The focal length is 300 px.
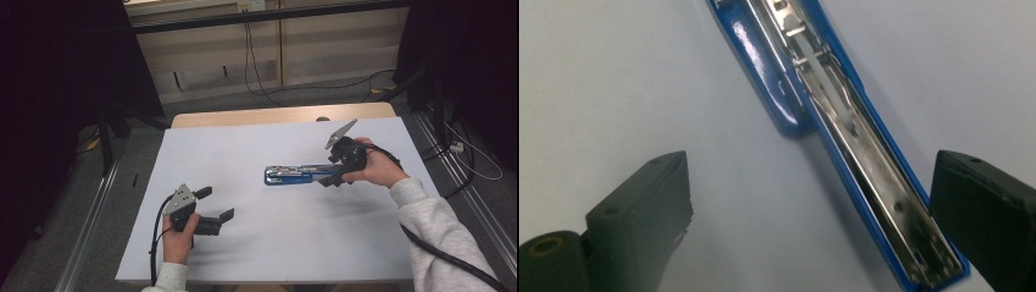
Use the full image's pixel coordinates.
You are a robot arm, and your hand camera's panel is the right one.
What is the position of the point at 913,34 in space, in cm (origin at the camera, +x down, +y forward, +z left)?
(-6.5, 17.3, -7.8)

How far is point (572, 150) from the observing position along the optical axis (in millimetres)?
164

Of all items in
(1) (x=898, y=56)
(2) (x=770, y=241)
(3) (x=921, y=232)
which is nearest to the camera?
(3) (x=921, y=232)

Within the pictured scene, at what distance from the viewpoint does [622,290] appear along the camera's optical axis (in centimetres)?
6.5

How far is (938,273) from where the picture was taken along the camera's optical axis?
0.103 metres

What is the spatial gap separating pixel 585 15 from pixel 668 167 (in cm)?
16.2

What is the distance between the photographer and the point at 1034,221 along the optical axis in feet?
0.199

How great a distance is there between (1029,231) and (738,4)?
15.9 cm

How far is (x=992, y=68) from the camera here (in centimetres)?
16.4

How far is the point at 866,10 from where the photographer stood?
179 mm

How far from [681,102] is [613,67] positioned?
1.91 inches

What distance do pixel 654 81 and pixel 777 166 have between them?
8.6 centimetres

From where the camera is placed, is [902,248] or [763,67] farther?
[763,67]

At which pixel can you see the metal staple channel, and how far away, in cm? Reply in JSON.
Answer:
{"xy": [856, 141], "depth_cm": 12.2}

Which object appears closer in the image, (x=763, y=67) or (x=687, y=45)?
(x=763, y=67)

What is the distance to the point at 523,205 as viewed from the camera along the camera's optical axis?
15.7 cm

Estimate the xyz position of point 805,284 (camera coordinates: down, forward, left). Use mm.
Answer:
(64, 138, -13)

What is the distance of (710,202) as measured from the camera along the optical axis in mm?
152
